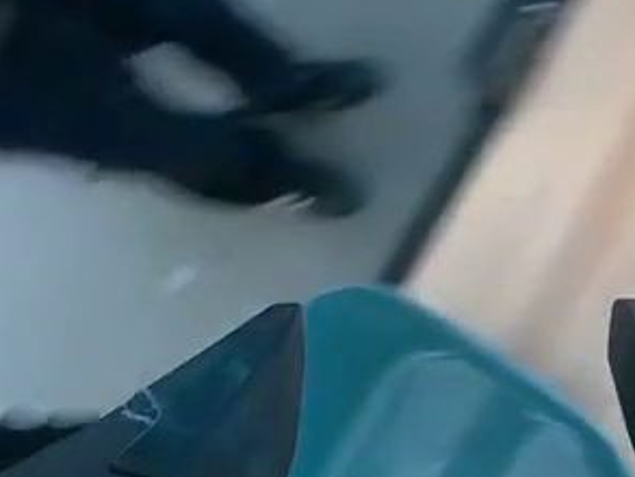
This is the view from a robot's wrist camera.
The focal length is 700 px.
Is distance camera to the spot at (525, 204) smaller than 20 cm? no
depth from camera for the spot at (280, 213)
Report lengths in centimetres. 147.7 cm
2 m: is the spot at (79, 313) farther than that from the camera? no
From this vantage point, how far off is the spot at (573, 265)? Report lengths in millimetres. 398 mm
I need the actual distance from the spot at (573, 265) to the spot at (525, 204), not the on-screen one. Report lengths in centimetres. 4.7 cm
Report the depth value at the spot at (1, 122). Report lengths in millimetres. 851 mm
